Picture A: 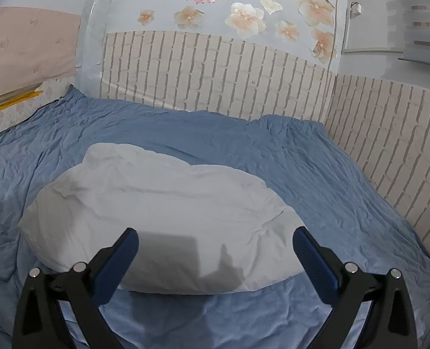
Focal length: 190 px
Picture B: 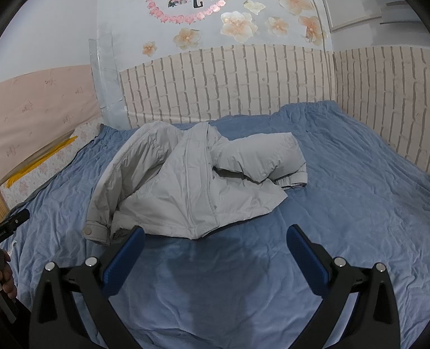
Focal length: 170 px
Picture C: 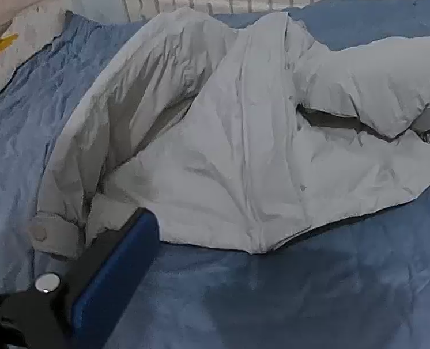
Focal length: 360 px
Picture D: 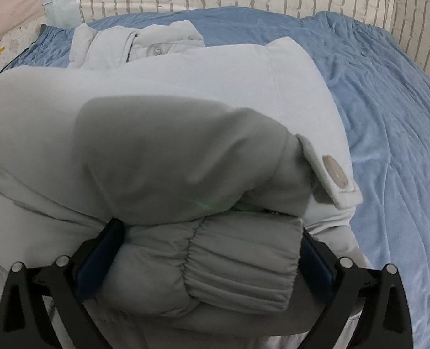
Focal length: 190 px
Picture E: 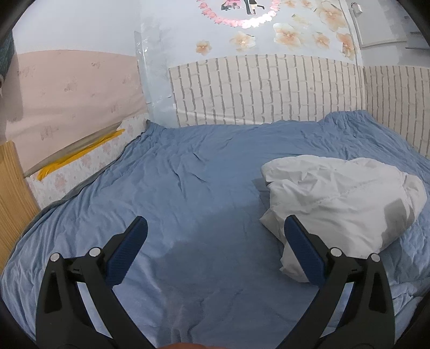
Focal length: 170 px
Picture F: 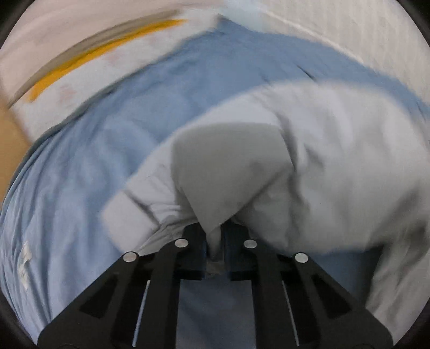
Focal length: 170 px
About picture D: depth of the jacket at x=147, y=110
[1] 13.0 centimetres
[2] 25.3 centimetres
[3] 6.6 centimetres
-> [3]
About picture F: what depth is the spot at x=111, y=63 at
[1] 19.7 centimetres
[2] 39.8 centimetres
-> [2]
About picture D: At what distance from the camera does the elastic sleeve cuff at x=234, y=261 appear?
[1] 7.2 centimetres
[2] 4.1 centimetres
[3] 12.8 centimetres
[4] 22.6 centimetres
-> [1]
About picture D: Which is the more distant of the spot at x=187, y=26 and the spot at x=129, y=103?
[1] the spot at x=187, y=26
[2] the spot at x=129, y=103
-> [1]
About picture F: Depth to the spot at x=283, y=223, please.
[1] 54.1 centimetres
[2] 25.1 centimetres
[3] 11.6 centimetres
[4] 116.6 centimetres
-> [3]
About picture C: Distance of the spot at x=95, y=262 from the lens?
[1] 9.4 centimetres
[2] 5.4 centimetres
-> [1]
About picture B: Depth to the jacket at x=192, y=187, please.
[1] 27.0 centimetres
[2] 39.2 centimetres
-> [2]
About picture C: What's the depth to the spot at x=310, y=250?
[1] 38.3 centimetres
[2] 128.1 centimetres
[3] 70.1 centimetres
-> [1]
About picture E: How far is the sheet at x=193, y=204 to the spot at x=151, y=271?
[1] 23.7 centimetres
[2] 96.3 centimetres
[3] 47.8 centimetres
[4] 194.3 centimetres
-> [1]
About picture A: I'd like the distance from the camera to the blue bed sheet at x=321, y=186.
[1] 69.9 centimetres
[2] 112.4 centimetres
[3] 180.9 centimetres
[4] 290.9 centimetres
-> [1]
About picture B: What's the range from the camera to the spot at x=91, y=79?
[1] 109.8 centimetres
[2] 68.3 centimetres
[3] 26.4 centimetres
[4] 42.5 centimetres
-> [1]
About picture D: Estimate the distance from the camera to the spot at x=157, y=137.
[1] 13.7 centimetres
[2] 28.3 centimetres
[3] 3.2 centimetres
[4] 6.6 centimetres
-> [4]
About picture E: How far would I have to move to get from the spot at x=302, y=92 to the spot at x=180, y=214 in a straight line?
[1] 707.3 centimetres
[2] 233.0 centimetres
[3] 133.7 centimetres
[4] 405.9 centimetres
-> [3]
